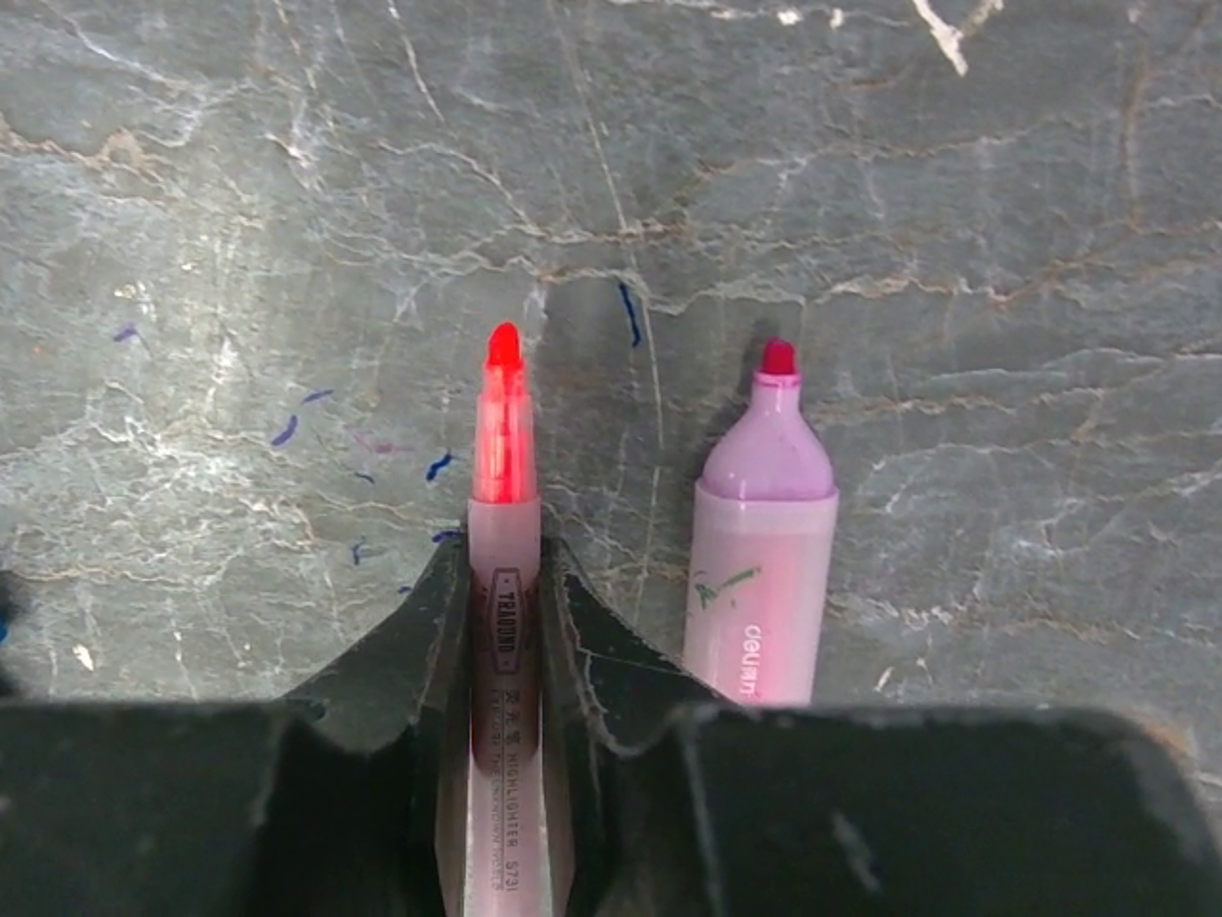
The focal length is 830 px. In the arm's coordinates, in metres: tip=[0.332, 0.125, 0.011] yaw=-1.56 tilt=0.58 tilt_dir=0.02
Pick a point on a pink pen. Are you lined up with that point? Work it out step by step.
Pink pen: pixel (506, 774)
Spot straight below the gripper: (508, 554)
Gap right in the picture ≈ 0.000 m
Gap up in the picture ≈ -0.022 m
Picture right, in the arm's axes = (cos(yaw), sin(yaw)) = (cos(-1.56), sin(-1.56)) = (0.011, -1.000)
Picture up, in the arm's axes = (-sin(yaw), cos(yaw)) = (1.000, 0.011)
Move = gap right * picture right + gap up * picture up = 0.000 * (0.011, -1.000) + (-0.022) * (1.000, 0.011) = (-0.022, 0.000) m
New position = tip + move = (0.332, 0.125) + (-0.022, 0.000) = (0.310, 0.125) m
Length of the move = sqrt((-0.022)^2 + 0.000^2) = 0.022 m
Lined up (within 0.02 m)? 0.022 >= 0.02, so no
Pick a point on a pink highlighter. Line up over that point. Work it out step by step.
Pink highlighter: pixel (766, 488)
Spot straight below the gripper: (508, 554)
Gap right in the picture ≈ 0.041 m
Gap up in the picture ≈ 0.018 m
Picture right, in the arm's axes = (cos(yaw), sin(yaw)) = (cos(-1.56), sin(-1.56)) = (0.011, -1.000)
Picture up, in the arm's axes = (-sin(yaw), cos(yaw)) = (1.000, 0.011)
Move = gap right * picture right + gap up * picture up = 0.041 * (0.011, -1.000) + 0.018 * (1.000, 0.011) = (0.018, -0.041) m
New position = tip + move = (0.332, 0.125) + (0.018, -0.041) = (0.350, 0.084) m
Length of the move = sqrt(0.018^2 + (-0.041)^2) = 0.045 m
Lined up before moving (within 0.02 m)? 0.045 >= 0.02, so no
